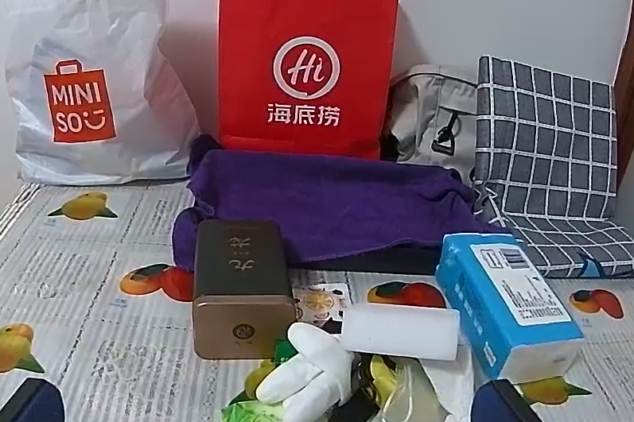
Q: Counting sideways only, which of the white glove located at (309, 374) or the blue tissue pack located at (507, 303) sits farther from the left side of the frame?
Options: the white glove | the blue tissue pack
A: the blue tissue pack
Q: If one person said the worktop located at (132, 368) is left of the white glove located at (309, 374) and another said the white glove located at (309, 374) is left of the worktop located at (132, 368), which claim would be wrong, the second claim or the first claim?
Options: the first claim | the second claim
A: the second claim
Q: Does dragging the blue tissue pack located at (507, 303) rightward take it away from the middle of the image?
Options: no | yes
A: yes
Q: I want a half-size crop that excludes the worktop located at (132, 368). Which half do I discard, left or right?
Options: right | left
A: left
Q: If the screen darkens row by row starting at the bottom, which of the blue tissue pack located at (507, 303) or the white glove located at (309, 374) goes dark first?
Options: the white glove | the blue tissue pack
A: the white glove
